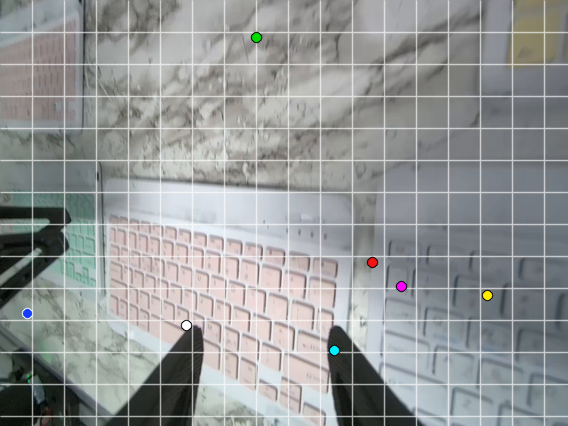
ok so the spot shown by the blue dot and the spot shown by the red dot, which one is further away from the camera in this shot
spot shown by the blue dot
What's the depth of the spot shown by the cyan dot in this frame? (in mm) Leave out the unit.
93
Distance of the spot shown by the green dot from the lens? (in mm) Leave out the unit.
160
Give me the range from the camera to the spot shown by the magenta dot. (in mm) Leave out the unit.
134
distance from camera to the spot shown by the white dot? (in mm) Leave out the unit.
205
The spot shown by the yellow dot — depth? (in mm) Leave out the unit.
120
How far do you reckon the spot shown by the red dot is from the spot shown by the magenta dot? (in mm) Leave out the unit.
18
